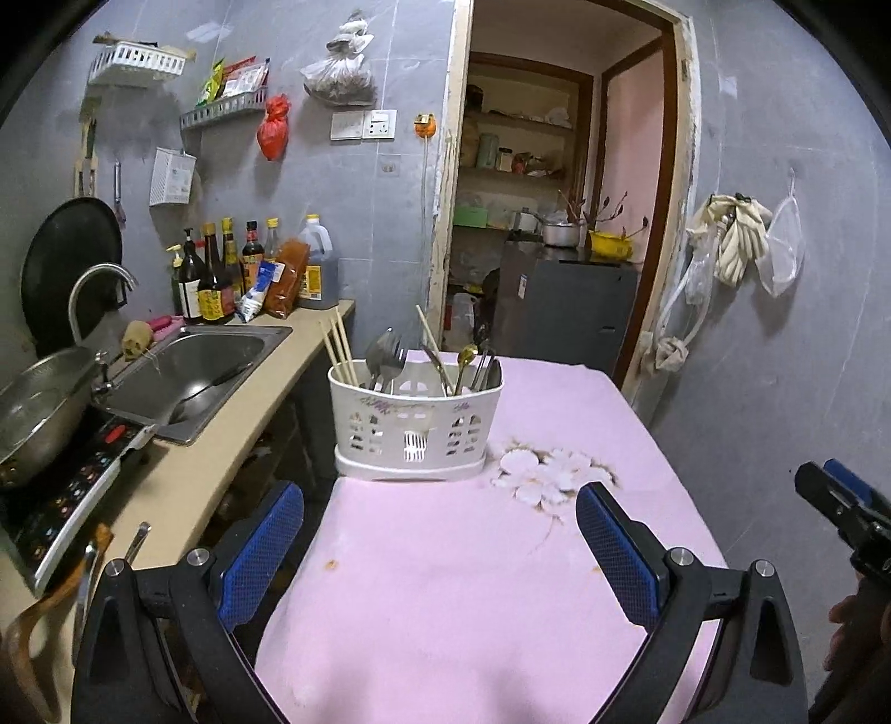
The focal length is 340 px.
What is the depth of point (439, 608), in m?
0.26
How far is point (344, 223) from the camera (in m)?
0.83
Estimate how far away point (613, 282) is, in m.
1.25
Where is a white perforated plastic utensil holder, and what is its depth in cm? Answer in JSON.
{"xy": [416, 433], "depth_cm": 36.0}
